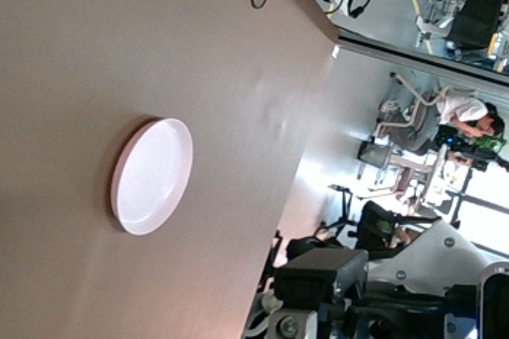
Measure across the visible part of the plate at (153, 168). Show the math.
Physical span ≈ 18.4 cm
Opposite edges: (132, 233), (170, 118)
Span in the image = √((170 - 132)² + (233 - 118)²) = 121 px
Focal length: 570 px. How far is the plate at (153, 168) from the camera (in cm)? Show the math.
Distance from the camera = focal length · physical span / span in the image = 570 · 18.4 / 121 = 86.7 cm
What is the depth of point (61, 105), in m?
0.649
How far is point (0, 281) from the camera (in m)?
0.652
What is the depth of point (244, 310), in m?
1.528
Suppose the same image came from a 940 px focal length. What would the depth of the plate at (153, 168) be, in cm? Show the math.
Distance from the camera = focal length · physical span / span in the image = 940 · 18.4 / 121 = 142.9 cm
